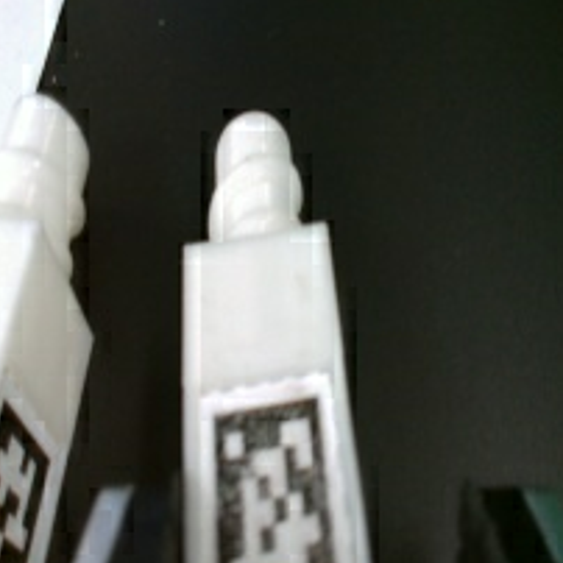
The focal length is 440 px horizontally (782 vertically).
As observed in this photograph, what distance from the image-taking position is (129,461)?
10.9 cm

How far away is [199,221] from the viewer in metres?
0.131

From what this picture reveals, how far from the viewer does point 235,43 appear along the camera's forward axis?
155 mm

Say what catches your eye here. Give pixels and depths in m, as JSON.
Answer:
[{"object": "leg", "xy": [263, 324], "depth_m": 0.089}]

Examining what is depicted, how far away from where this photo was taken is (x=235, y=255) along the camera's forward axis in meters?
0.091

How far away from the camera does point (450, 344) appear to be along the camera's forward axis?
0.383ft

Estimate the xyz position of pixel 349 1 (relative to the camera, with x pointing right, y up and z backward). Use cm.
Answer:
(2.5, 5.8, -16.1)

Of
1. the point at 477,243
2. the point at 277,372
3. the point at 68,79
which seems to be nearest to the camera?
the point at 277,372

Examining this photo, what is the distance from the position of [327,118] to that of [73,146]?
74 millimetres

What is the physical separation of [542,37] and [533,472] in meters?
0.092

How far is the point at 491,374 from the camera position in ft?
0.373

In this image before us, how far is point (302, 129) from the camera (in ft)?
0.464

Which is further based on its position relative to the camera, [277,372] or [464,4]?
[464,4]

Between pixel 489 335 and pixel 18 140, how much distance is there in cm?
12.3

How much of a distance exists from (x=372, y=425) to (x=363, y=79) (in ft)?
0.230

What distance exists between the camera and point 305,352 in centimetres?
8.7

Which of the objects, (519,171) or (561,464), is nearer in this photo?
(561,464)

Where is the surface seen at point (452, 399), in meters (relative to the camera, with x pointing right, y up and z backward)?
(0.044, -0.017, -0.112)
